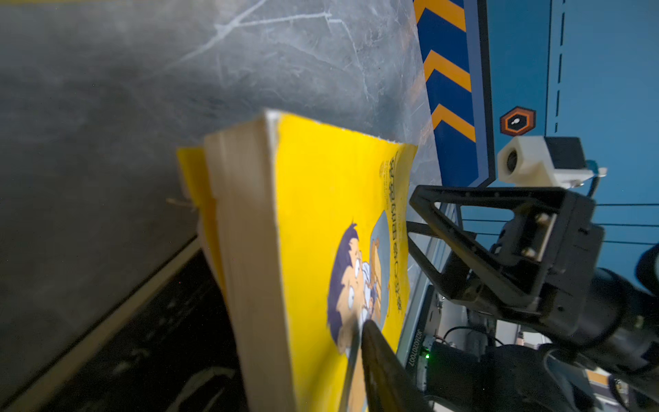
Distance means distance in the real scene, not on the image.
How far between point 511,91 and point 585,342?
0.340 m

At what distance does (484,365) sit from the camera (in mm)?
263

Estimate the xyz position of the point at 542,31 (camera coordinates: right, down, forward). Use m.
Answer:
(0.291, -0.210, 0.303)

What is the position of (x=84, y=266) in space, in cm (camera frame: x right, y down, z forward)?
(-7.2, 1.8, 7.0)

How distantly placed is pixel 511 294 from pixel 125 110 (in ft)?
0.616

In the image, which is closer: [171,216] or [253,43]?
[171,216]

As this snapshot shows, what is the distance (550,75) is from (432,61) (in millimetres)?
157

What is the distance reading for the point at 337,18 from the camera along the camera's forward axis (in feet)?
0.561

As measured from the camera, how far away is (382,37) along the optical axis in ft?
0.757

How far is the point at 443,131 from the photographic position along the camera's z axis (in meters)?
0.428

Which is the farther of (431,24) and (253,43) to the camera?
(431,24)

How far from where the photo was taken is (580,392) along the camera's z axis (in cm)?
21.9

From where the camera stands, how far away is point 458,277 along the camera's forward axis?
8.58 inches

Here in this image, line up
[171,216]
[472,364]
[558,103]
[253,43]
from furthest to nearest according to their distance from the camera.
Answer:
[558,103] > [472,364] > [253,43] > [171,216]

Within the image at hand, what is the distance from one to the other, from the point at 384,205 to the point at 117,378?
0.131 metres

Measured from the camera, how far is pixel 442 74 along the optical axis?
38.4cm

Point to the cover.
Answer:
(321, 214)

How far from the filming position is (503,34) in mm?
323
